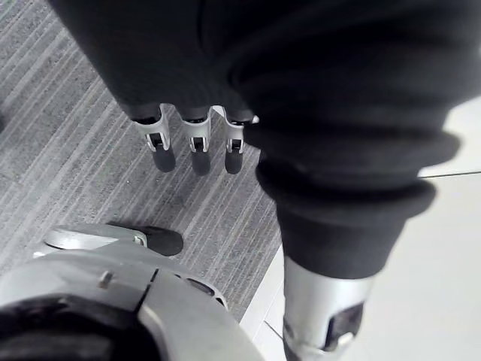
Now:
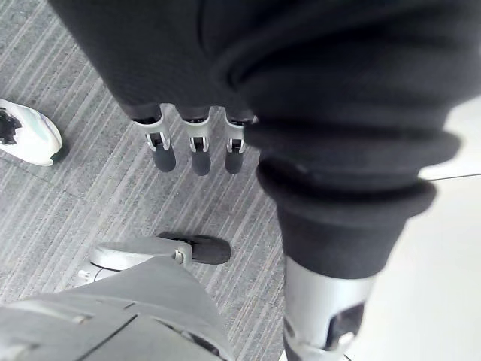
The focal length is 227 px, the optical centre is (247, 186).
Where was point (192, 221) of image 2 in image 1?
[142, 211]
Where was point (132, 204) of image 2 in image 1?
[76, 190]
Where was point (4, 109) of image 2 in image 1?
out of view
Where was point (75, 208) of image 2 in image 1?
[9, 192]
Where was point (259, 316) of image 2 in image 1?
hidden
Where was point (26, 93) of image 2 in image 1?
out of view
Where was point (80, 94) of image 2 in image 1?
[22, 67]
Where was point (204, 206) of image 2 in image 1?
[156, 197]
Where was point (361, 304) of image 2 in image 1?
on the gripper
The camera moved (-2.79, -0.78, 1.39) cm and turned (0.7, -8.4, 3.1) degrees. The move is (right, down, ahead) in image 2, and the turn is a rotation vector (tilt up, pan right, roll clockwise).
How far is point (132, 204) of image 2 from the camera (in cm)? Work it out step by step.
Match in image 1: (76, 190)
Lens distortion: small
Without the rotation = (76, 190) rotated by (-0.7, 8.4, -3.1) degrees = (124, 200)
Parallax in x = 124 - 132 = -8 px, too small to triangulate
Depth ~ 55.3 cm
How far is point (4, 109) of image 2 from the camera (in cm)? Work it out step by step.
Match in image 1: out of view, so can't triangulate
Depth ~ 47.0 cm
